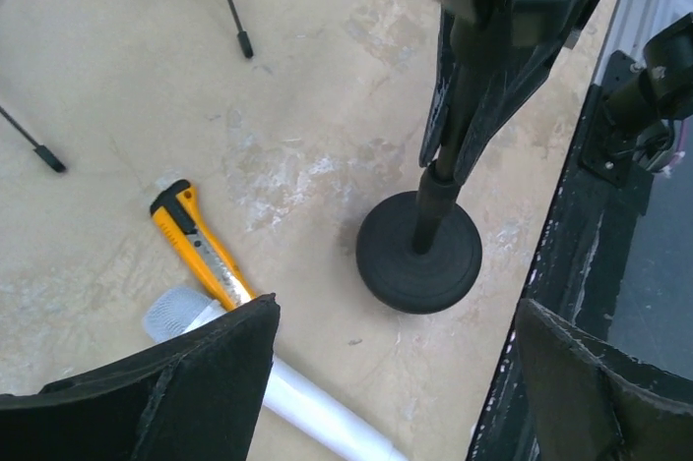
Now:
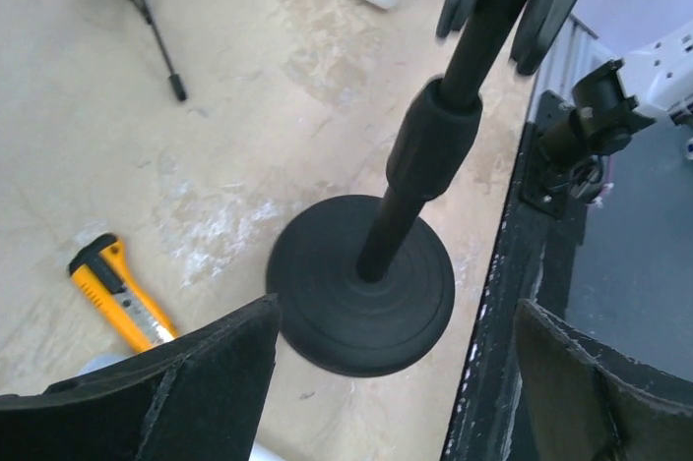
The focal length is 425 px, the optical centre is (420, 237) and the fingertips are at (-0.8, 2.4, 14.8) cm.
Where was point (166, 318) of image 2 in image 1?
[231, 260]
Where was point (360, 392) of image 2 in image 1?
[406, 344]
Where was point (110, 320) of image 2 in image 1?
[184, 258]
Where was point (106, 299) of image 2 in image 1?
[180, 238]
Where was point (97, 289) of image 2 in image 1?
[173, 229]
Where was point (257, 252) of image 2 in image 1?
[313, 204]
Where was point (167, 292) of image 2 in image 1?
[233, 236]
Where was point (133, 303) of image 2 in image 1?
[203, 244]
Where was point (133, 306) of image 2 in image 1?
[203, 246]
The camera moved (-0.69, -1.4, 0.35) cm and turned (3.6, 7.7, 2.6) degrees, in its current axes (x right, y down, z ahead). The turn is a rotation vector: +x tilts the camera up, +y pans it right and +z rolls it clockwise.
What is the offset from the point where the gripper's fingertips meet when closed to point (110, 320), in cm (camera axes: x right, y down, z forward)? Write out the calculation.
In image 1: (184, 258)
Lens distortion: small, but the parallax is too slight for a reliable depth
Depth by eye ≈ 29.8 cm
Right of the camera ≈ -22.0 cm
Down from the camera ≈ 5.9 cm
Offset = (right, down, depth) - fingertips = (-22.0, 5.9, 29.8) - (-0.8, 2.4, 14.8) = (-21.2, 3.5, 15.0) cm
Between the fingers? no
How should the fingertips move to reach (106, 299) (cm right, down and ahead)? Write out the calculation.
In image 1: (180, 238)
Lens distortion: small
Corrected for the turn = (180, 238) rotated by (-3.6, -7.7, -2.6) degrees = (98, 279)
Disparity in y = 279 - 299 = -20 px
Pixels from centre = 279 - 237 = 42 px
Depth = (focal length · move down - pixels from centre · move ahead) / disparity = (425 · (-1.4) - 42 · 0.35) / (-20) = (-595 - 14.7) / (-20) = -609.7 / (-20) = 30.5 cm
Right of the camera ≈ -22.8 cm
Down from the camera ≈ 4.5 cm
Offset = (right, down, depth) - fingertips = (-22.8, 4.5, 30.5) - (-0.8, 2.4, 14.8) = (-22.0, 2.1, 15.7) cm
Between the fingers? no
